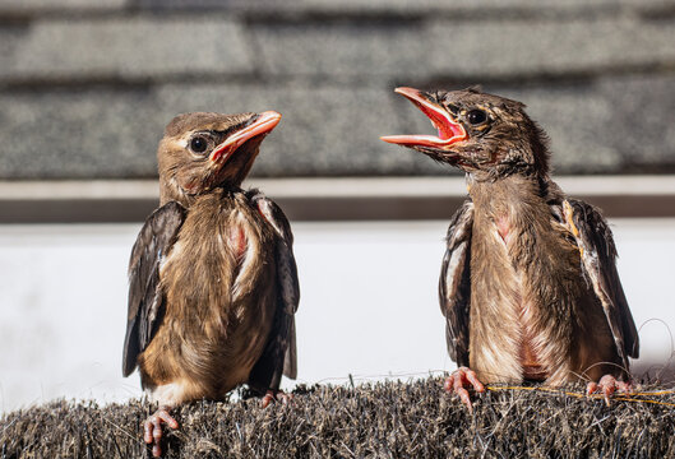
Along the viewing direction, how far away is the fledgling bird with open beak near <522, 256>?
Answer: Estimated at 0.406 m.
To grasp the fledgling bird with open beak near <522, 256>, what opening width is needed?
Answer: 0.062 m or so.
